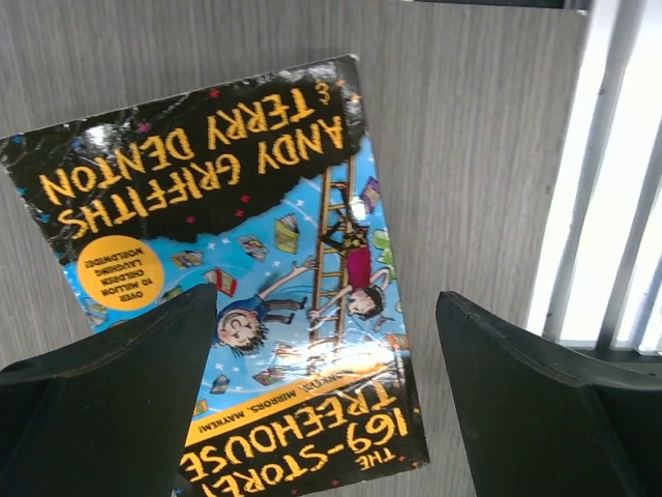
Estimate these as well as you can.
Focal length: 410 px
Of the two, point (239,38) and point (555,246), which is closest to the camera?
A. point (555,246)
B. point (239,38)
B
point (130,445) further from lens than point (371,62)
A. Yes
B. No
B
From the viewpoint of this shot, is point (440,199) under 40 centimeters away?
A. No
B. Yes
B
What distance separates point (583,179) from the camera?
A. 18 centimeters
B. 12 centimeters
A
